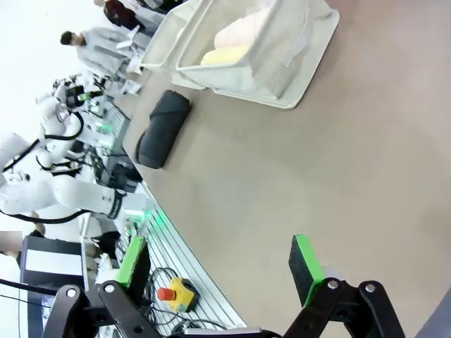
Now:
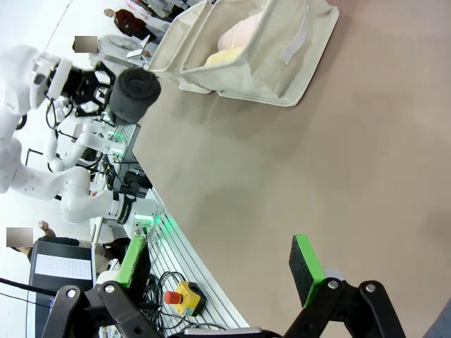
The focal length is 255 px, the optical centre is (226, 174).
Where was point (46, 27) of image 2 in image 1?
[36, 18]
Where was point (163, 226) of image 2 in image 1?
[154, 221]
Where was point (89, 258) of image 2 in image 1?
[79, 253]
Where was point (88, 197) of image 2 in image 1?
[77, 192]
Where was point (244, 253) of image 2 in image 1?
[241, 252]
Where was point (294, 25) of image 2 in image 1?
[296, 28]
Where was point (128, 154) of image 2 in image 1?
[117, 147]
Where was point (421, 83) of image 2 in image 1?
[420, 93]
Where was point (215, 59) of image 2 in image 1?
[213, 58]
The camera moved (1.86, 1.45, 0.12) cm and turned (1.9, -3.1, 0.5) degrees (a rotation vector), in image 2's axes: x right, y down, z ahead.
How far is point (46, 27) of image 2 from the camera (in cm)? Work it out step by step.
In image 1: (36, 18)
Lens distortion: too large to triangulate
Depth ≈ 342.3 cm
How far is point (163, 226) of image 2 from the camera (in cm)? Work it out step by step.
In image 1: (154, 221)
Lens distortion: small
Corrected for the turn = (154, 221) rotated by (-1.9, 3.1, -0.5) degrees = (169, 230)
Disparity in x = 169 − 163 = 6 px, too small to triangulate
Depth ≈ 97.4 cm
